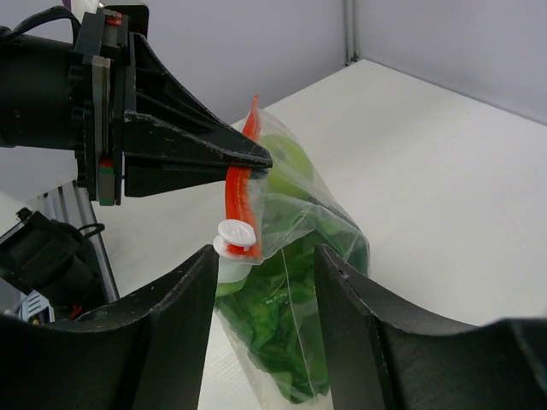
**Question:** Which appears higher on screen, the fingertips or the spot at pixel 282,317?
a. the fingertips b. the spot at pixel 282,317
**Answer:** a. the fingertips

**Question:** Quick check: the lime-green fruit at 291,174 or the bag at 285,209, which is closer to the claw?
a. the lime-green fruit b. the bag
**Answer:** b. the bag

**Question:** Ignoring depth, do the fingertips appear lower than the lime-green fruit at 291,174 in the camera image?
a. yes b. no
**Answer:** a. yes

